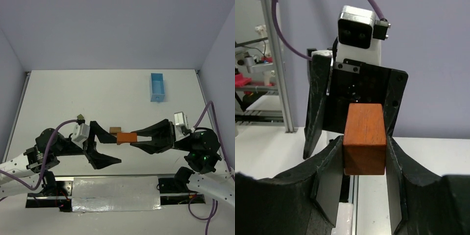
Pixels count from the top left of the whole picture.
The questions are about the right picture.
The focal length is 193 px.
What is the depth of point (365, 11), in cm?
22.5
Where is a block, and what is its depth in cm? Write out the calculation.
Pixel: (365, 137)
Edge pixels: (343, 139), (385, 139)
Size in pixels = 385 - 343 = 42 px
Physical size ≈ 3.0 cm
Distance = focal length · physical size / size in pixels = 193 · 3.0 / 42 = 13.8 cm
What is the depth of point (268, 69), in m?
0.835
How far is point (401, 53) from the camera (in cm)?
74.8
